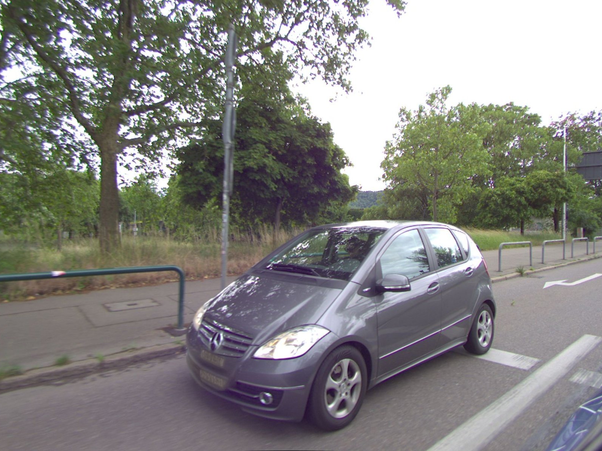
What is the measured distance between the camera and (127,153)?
14.8 m

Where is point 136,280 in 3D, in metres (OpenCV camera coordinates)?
(-3.52, 1.14, 7.88)

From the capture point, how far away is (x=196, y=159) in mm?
10063

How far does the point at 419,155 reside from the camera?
24.6 metres

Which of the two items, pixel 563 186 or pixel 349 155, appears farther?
pixel 563 186

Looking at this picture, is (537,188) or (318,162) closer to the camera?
(318,162)

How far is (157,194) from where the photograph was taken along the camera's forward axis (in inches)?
583

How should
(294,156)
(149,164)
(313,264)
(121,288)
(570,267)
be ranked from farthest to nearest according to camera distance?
(149,164), (570,267), (294,156), (121,288), (313,264)

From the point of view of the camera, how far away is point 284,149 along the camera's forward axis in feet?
33.7

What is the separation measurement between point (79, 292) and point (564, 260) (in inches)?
677

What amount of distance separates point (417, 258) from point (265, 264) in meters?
1.74

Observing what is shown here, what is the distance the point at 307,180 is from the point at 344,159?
1.27 meters

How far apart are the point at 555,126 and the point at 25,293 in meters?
44.6

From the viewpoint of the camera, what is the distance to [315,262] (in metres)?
4.87

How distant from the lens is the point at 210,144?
1026cm

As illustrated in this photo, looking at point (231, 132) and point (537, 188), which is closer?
point (231, 132)

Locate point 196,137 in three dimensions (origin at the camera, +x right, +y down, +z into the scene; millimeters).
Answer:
(-2472, -2006, 8733)

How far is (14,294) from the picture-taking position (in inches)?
248

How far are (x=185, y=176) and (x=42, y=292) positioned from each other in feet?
13.9

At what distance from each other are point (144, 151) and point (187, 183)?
16.0 feet

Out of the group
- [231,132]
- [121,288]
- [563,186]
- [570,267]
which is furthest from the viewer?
[563,186]

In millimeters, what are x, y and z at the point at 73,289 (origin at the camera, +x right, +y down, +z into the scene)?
(-4351, 1176, 7053)

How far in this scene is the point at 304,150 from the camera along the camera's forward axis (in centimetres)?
1168
